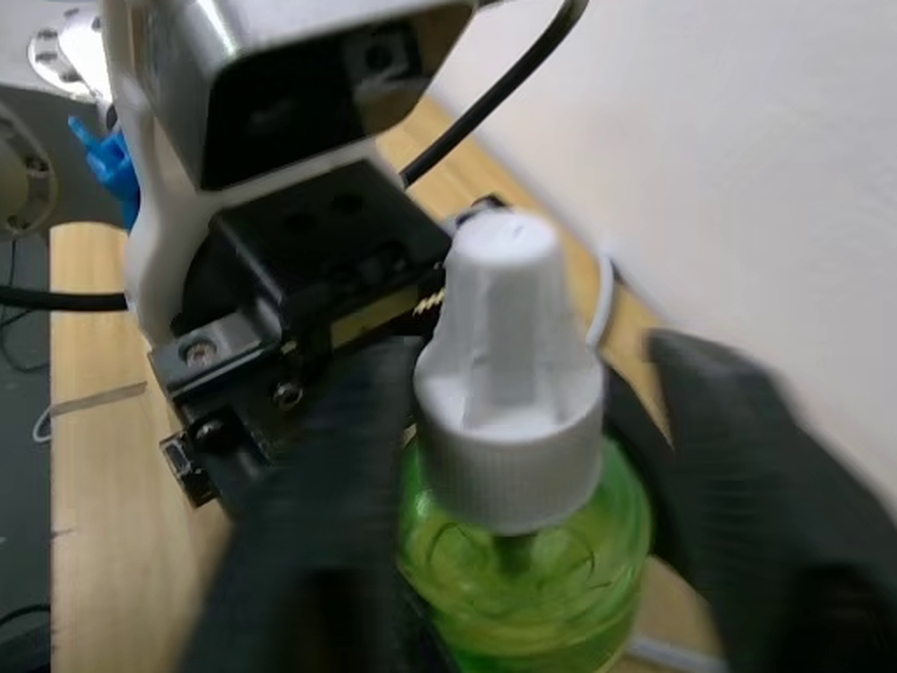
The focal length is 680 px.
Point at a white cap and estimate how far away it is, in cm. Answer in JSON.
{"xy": [506, 373], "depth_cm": 8.8}
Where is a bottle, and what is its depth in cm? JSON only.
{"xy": [527, 521], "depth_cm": 9.7}
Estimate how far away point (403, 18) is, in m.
0.090
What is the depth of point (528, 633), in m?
0.101
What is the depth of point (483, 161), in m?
0.501
